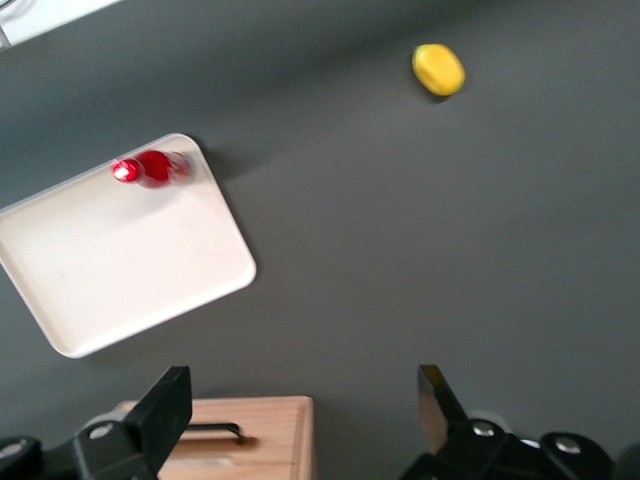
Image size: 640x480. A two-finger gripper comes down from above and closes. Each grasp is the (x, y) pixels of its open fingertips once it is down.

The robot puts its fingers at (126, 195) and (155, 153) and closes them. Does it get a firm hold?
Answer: Yes

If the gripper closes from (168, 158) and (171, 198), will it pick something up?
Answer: No

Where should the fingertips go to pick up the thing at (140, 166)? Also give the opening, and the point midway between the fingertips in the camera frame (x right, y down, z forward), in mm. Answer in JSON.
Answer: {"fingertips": [[141, 150], [144, 190]], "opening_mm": 48, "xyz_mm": [-221, -85, 468]}

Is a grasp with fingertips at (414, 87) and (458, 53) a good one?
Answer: Yes

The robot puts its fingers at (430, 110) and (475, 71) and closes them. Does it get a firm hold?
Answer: No

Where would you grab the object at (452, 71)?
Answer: [[418, 87], [454, 53]]

